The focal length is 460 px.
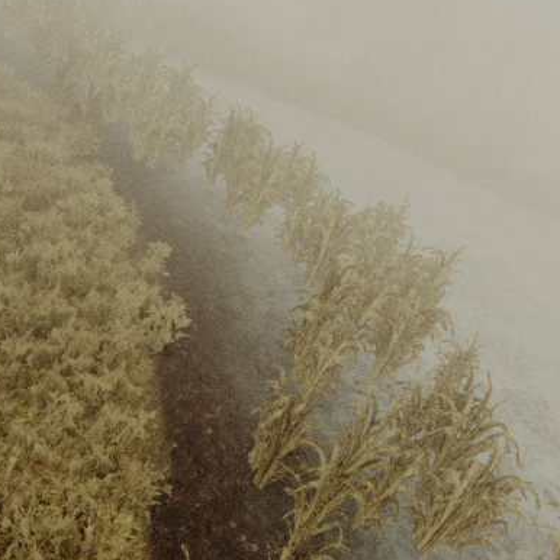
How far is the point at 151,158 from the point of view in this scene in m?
11.2

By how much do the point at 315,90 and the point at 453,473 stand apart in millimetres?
21901

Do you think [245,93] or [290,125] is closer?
[290,125]

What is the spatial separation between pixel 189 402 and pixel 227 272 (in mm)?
3095

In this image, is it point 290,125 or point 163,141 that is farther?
point 290,125

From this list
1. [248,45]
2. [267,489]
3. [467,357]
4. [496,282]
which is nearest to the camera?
[267,489]

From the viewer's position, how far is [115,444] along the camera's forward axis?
17.7 ft

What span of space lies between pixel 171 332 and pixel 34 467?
7.06ft

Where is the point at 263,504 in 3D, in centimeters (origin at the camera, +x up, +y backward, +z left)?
(-240, -554, 14)

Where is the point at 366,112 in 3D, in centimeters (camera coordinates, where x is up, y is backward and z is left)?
(875, -2283, -451)

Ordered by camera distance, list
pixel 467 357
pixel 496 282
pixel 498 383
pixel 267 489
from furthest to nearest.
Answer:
pixel 496 282, pixel 498 383, pixel 467 357, pixel 267 489

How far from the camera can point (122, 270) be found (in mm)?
7550

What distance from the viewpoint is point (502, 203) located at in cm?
2303

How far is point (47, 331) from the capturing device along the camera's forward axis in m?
6.25

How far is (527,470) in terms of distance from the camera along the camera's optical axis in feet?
25.0

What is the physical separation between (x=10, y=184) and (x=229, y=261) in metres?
3.80

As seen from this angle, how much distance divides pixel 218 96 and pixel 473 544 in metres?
17.6

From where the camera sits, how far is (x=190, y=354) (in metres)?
6.87

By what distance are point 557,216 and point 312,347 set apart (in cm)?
2518

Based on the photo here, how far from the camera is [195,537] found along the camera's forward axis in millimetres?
5023

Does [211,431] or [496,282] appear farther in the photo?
[496,282]
